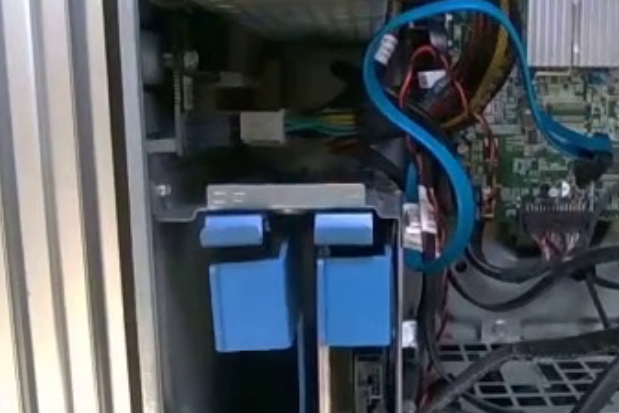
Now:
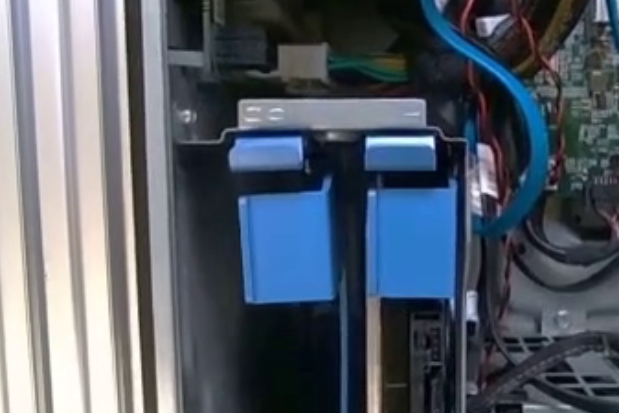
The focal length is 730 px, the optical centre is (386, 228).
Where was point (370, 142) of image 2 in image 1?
[318, 219]
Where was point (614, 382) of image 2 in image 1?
[537, 391]
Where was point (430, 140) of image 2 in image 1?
[368, 218]
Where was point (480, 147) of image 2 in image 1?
[421, 190]
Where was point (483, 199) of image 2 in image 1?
[424, 236]
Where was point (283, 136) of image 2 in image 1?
[245, 215]
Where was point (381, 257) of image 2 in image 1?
[328, 314]
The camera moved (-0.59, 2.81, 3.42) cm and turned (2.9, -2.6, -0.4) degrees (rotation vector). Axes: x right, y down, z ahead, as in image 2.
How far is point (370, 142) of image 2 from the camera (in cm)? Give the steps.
Match in image 1: (318, 219)
Lens distortion: small
Without the rotation = (318, 219) rotated by (-2.9, 2.6, 0.4) degrees = (351, 256)
Disparity in y = 256 − 142 = 114 px
Pixels from centre = 256 − 228 = 28 px
Depth = (focal length × move down − pixels from centre × move ahead) ÷ disparity = (730 × 2.81 − 28 × 3.42) ÷ 114 = (2051.3 − 95.76) ÷ 114 = 1955.54 ÷ 114 = 17.2 cm
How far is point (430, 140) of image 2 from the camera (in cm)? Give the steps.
Match in image 1: (368, 218)
Lens distortion: small
Without the rotation = (368, 218) rotated by (-2.9, 2.6, 0.4) degrees = (401, 255)
Disparity in y = 255 − 140 = 115 px
Pixels from centre = 255 − 228 = 27 px
Depth = (focal length × move down − pixels from centre × move ahead) ÷ disparity = (730 × 2.81 − 27 × 3.42) ÷ 115 = (2051.3 − 92.34) ÷ 115 = 1958.96 ÷ 115 = 17.0 cm
